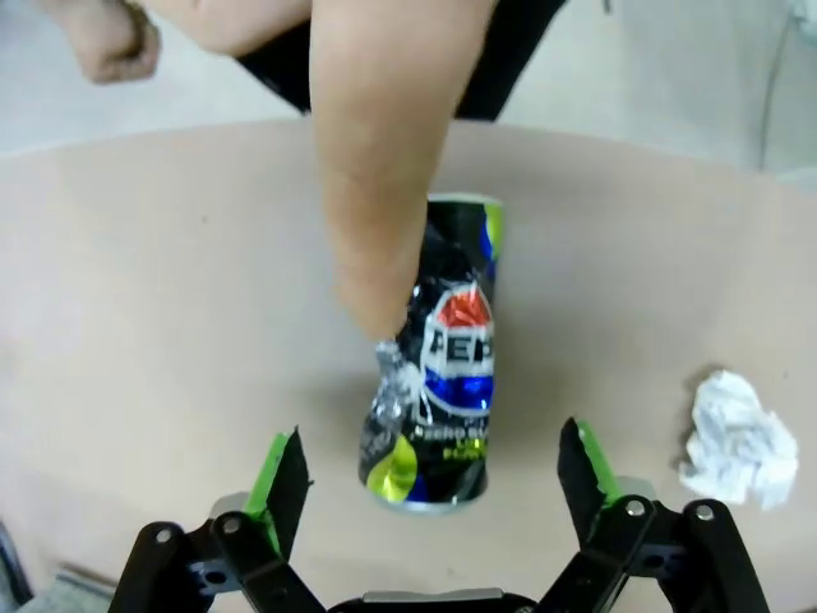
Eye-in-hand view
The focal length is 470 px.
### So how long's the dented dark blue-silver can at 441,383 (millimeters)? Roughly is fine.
103 millimetres

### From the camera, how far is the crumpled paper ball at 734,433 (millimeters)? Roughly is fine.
160 millimetres

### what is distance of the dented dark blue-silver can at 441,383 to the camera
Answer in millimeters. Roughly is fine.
153 millimetres

